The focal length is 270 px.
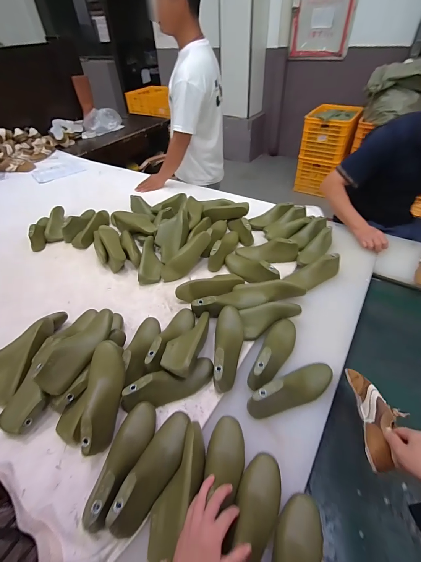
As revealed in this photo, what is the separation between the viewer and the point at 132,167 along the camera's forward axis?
2.449m

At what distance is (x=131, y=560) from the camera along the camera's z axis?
1.548ft

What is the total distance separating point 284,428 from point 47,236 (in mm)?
1161

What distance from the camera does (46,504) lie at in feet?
1.745

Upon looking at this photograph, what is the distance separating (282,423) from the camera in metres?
0.649

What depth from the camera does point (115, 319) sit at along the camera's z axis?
818 millimetres

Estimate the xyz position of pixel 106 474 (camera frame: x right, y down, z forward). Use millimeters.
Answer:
(-188, 349, 493)

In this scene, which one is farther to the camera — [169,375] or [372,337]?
[372,337]

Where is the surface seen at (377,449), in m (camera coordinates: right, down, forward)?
(0.299, 0.303, 0.490)

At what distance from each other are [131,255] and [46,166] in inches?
50.23

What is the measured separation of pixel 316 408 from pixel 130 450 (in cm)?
43.0

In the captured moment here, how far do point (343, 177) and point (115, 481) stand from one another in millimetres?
1237

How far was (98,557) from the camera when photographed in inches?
18.20

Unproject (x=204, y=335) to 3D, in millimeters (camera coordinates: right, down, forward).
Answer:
(-17, 152, 758)

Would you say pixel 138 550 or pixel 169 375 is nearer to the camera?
pixel 138 550

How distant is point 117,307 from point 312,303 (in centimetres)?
64.8

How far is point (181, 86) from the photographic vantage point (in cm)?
122.0

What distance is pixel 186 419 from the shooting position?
0.617 meters

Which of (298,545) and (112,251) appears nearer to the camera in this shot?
(298,545)

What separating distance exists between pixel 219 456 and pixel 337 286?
654mm

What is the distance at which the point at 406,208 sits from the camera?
49.56 inches

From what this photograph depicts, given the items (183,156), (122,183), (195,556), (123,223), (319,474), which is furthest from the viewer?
(122,183)

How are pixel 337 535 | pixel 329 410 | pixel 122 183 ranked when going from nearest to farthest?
pixel 337 535 → pixel 329 410 → pixel 122 183
